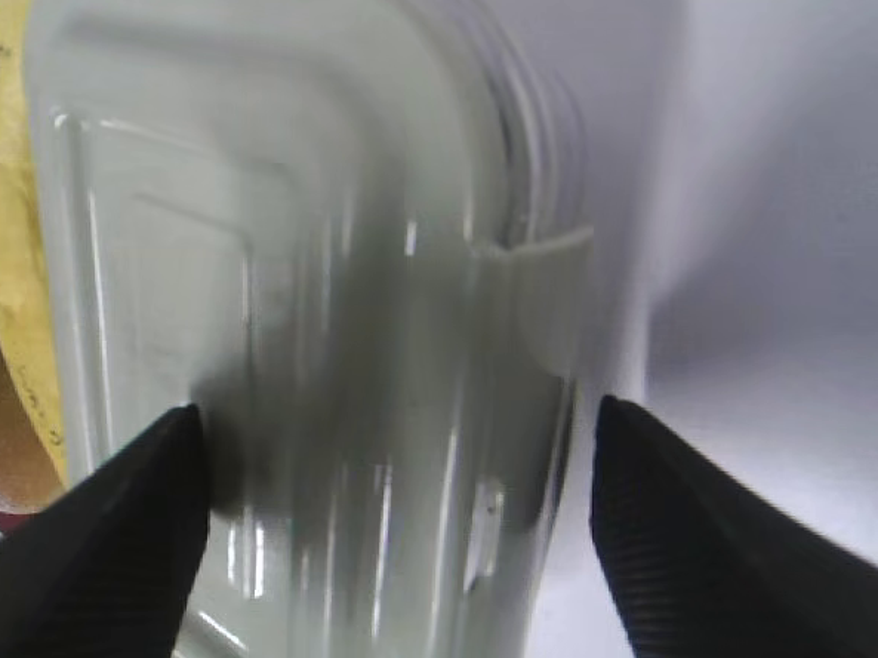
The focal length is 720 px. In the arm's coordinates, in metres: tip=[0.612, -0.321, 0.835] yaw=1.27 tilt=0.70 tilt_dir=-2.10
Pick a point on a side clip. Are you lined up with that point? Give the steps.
Side clip: at (538, 291)
Where the gripper would land if it went straight down: (400, 454)
Gap right in the picture ≈ 0.027 m
Gap up in the picture ≈ 0.035 m
Picture right, in the arm's axes = (cos(yaw), sin(yaw)) = (cos(1.27), sin(1.27)) = (0.296, 0.955)
Picture up, in the arm's axes = (-sin(yaw), cos(yaw)) = (-0.955, 0.296)
Move = gap right × picture right + gap up × picture up = 0.027 × (0.296, 0.955) + 0.035 × (-0.955, 0.296) = (-0.025, 0.036) m
Goal = tip + move = (0.612, -0.321) + (-0.025, 0.036) = (0.587, -0.285) m
Length of the move = √((-0.025)² + 0.036²) = 0.044 m
Lined up (within 0.02 m)? 0.044 ≥ 0.02, so no
